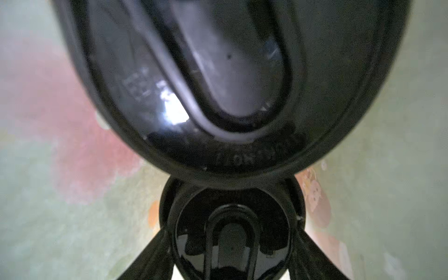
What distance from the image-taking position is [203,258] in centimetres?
7.5

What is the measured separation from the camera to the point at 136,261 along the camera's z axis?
0.060m

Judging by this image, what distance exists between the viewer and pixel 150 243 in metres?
0.067

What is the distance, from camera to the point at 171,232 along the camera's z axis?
2.90 inches

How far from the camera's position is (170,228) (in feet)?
0.241

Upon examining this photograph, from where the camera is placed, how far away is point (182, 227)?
0.073m

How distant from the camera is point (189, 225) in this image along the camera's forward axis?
73 millimetres

